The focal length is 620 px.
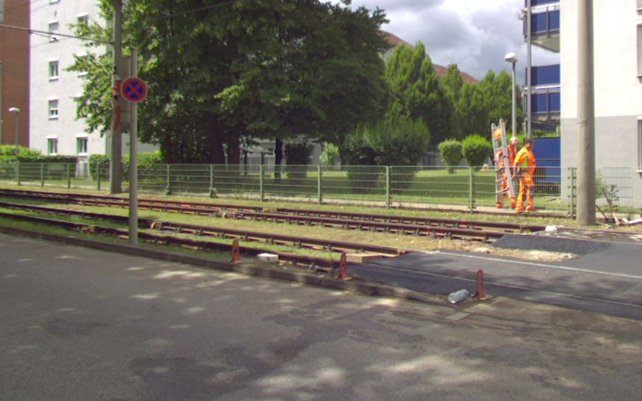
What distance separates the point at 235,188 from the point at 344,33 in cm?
750

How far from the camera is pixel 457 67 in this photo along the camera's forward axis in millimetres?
69521

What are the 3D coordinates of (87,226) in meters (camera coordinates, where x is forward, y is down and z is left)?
(13.49, 0.51, 4.87)

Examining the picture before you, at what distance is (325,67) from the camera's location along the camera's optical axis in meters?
25.2

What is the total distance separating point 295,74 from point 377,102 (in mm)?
3479

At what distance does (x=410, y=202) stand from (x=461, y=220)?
5.00 meters

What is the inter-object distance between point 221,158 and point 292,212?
10.7m

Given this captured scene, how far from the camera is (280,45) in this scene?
72.9 ft

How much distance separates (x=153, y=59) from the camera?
25703 mm

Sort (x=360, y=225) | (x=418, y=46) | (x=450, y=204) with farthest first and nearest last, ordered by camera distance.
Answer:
(x=418, y=46) → (x=450, y=204) → (x=360, y=225)

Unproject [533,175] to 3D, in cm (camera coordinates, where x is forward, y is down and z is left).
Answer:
(1385, -55, -488)

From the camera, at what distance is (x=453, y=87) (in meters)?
68.5

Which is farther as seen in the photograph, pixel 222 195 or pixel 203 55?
pixel 203 55

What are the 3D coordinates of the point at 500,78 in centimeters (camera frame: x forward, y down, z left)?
(7558, -1490, -2271)

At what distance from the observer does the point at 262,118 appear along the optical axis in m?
22.5

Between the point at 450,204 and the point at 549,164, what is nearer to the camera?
the point at 450,204

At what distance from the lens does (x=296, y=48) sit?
23.2 metres

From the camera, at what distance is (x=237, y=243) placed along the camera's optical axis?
11.8m

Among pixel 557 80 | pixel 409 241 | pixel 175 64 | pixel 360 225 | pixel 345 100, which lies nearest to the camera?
pixel 409 241

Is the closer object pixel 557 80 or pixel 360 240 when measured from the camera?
pixel 360 240

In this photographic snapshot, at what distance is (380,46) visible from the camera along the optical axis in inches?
989

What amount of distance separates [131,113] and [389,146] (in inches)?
564

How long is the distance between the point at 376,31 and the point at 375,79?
2.55 meters
